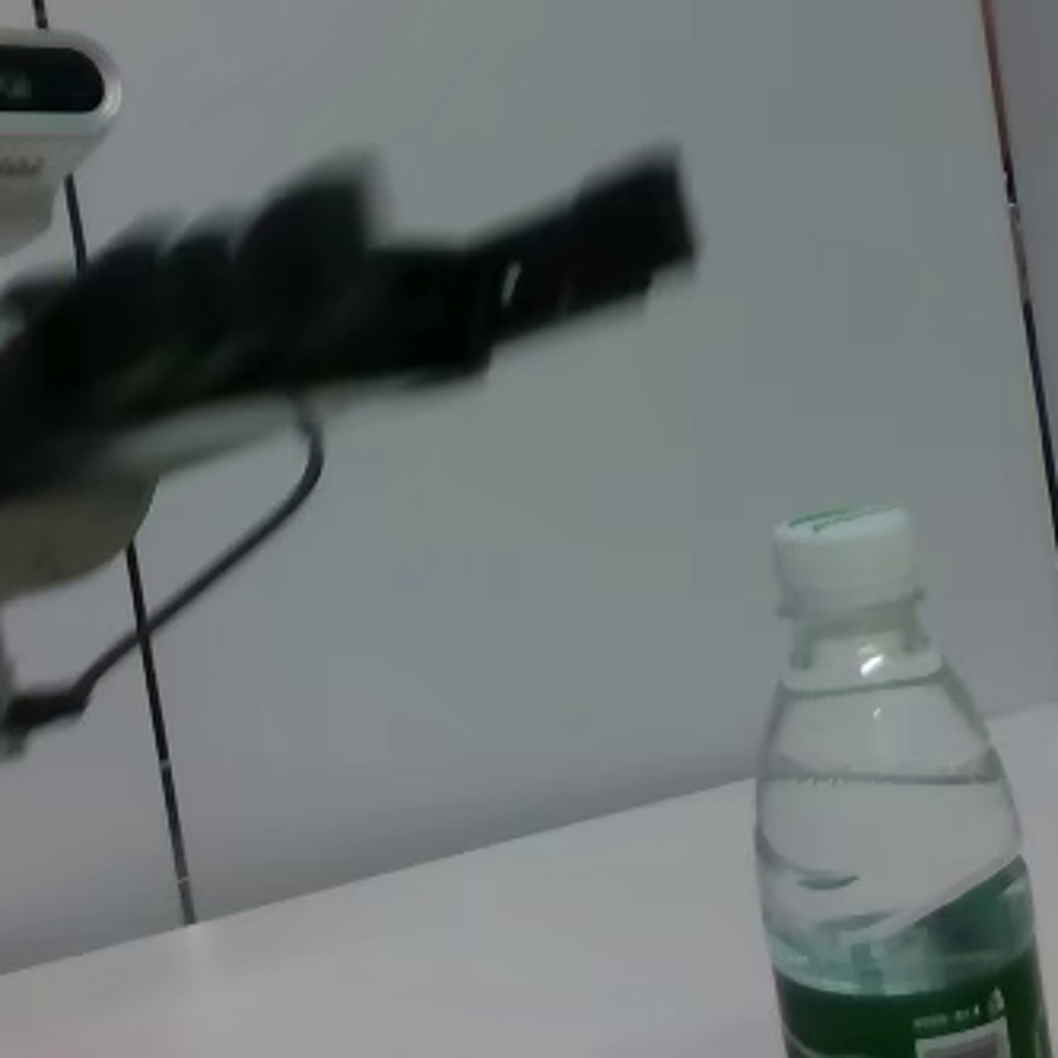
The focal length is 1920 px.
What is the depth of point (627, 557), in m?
0.839
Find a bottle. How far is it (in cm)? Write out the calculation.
Location: (884, 808)
Edges: (757, 807), (1006, 776)
Span in the image = sqrt((1006 - 757)^2 + (807 - 776)^2) = 251 px
True span: about 5.6 cm
Depth = focal length * true span / span in the image = 1920 * 5.6 / 251 = 42.8 cm
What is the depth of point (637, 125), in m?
0.833
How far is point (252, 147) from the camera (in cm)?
79.1
